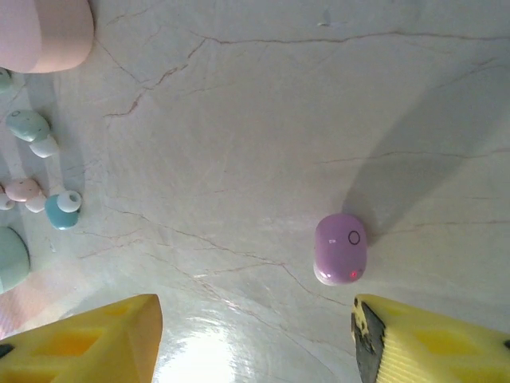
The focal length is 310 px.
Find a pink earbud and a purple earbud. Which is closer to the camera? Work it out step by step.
Pink earbud: at (24, 190), depth ≈ 19.3 cm
Purple earbud: at (341, 249), depth ≈ 9.3 cm
Compare the depths: 9.3 < 19.3
Closer: purple earbud
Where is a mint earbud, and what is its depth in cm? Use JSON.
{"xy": [30, 128], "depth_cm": 16.0}
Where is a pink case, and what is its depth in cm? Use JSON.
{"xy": [40, 32], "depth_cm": 10.6}
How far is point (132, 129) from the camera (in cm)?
13.7
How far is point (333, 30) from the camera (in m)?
0.083
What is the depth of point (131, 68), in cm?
12.3
